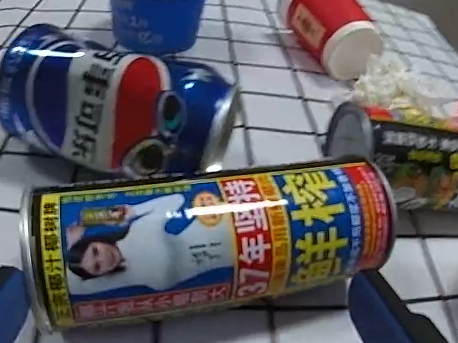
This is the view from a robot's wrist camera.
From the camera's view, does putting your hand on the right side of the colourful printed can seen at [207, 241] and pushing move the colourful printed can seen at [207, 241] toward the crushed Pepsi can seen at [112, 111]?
Yes
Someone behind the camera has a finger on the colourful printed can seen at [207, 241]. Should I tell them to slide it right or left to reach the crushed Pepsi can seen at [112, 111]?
Left
